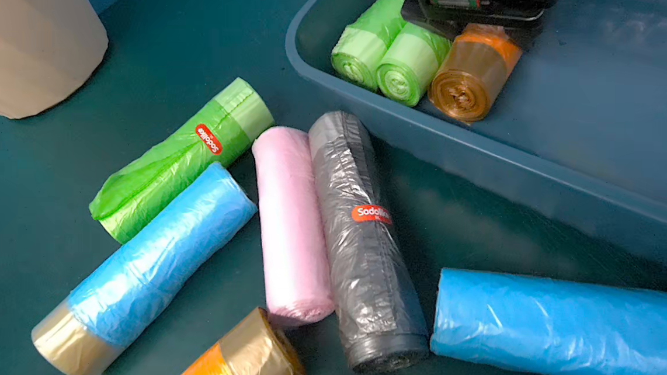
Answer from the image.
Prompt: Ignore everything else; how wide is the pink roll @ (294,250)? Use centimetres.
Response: It measures about 4.0 centimeters.

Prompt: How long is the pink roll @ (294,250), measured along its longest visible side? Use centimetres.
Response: I'd guess 13.5 centimeters.

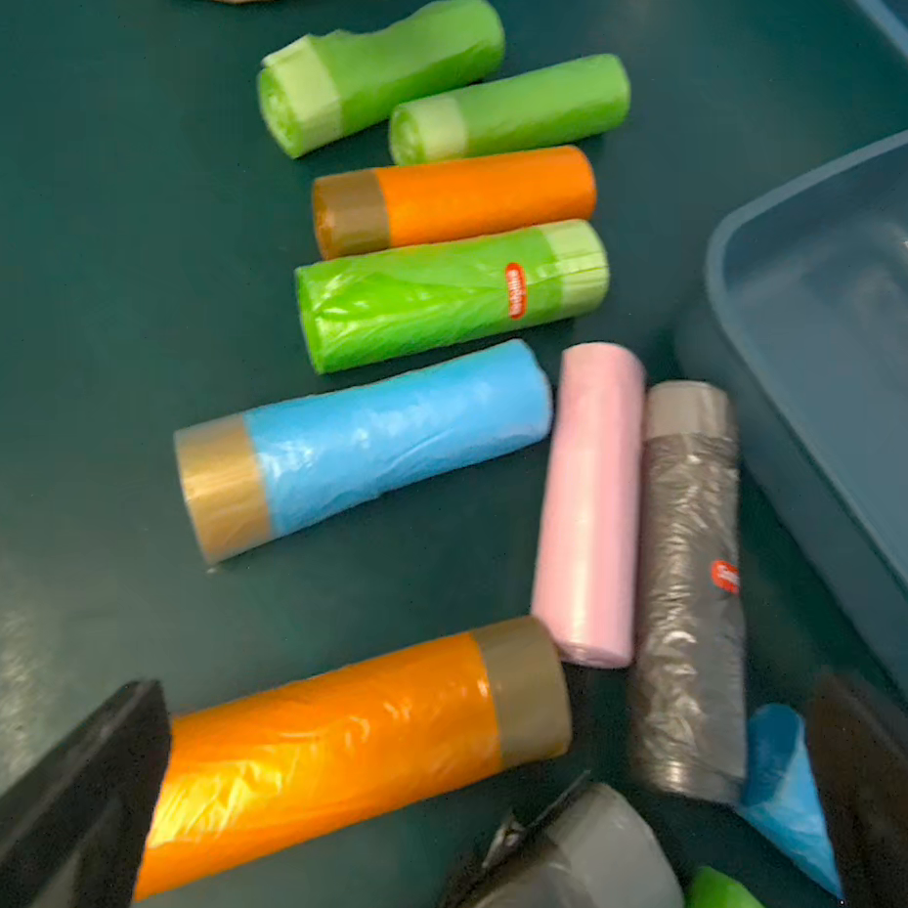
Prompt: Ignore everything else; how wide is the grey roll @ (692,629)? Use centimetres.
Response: It measures about 4.0 centimeters.

